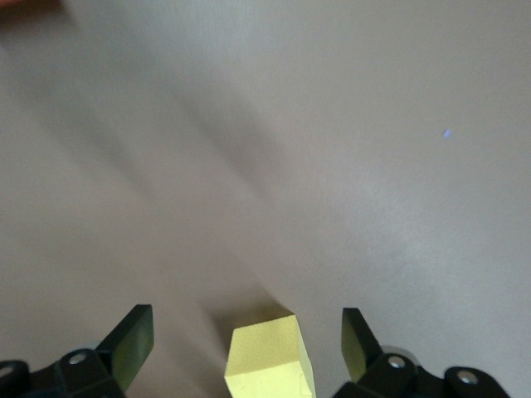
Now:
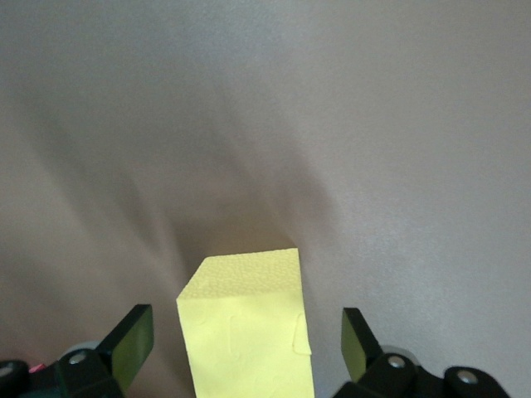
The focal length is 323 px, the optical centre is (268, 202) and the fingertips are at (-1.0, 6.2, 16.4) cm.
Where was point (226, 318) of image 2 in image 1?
[256, 383]
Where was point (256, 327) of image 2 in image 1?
[276, 385]
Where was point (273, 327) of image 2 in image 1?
[286, 384]
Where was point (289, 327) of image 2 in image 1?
[296, 382]
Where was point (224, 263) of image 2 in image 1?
[248, 336]
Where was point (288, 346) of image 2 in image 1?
[297, 393]
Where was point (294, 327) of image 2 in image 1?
[299, 381]
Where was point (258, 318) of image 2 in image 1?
[276, 380]
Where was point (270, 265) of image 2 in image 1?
[279, 336]
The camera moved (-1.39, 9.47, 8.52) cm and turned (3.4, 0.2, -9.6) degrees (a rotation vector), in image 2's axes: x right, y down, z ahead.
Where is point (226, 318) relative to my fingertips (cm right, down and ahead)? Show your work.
Match in image 1: (256, 383)
Lens distortion: small
Corrected for the turn = (256, 383) rotated by (-3.4, -0.2, 9.6) degrees = (222, 404)
Disparity in y = 404 - 318 = 86 px
Pixels from centre = 404 - 202 = 202 px
Depth = (focal length * move down - pixels from centre * move ahead) / disparity = (323 * 9.47 - 202 * 8.52) / 86 = (3058.81 - 1721.04) / 86 = 1337.77 / 86 = 15.6 cm
Right of the camera = (x - centre x) * depth / focal length = (226 - 268) * 15.6 / 323 = -2.0 cm
Down from the camera = (y - centre y) * depth / focal length = (318 - 202) * 15.6 / 323 = 5.6 cm
Offset = (right, down, depth) - fingertips = (-2.0, 5.6, 15.6) - (-1.0, 6.2, 16.4) = (-1.0, -0.6, -0.8) cm
If I closed now, would that point be between the fingertips? yes
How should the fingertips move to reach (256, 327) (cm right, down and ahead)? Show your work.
Match in image 1: (276, 385)
Lens distortion: small
Corrected for the turn = (276, 385) rotated by (-3.4, -0.2, 9.6) degrees = (242, 410)
Disparity in y = 410 - 327 = 83 px
Pixels from centre = 410 - 202 = 208 px
Depth = (focal length * move down - pixels from centre * move ahead) / disparity = (323 * 9.47 - 208 * 8.52) / 83 = (3058.81 - 1772.16) / 83 = 1286.65 / 83 = 15.5 cm
Right of the camera = (x - centre x) * depth / focal length = (256 - 268) * 15.5 / 323 = -0.6 cm
Down from the camera = (y - centre y) * depth / focal length = (327 - 202) * 15.5 / 323 = 6.0 cm
Offset = (right, down, depth) - fingertips = (-0.6, 6.0, 15.5) - (-1.0, 6.2, 16.4) = (0.4, -0.2, -0.9) cm
If I closed now, would that point be between the fingertips? yes
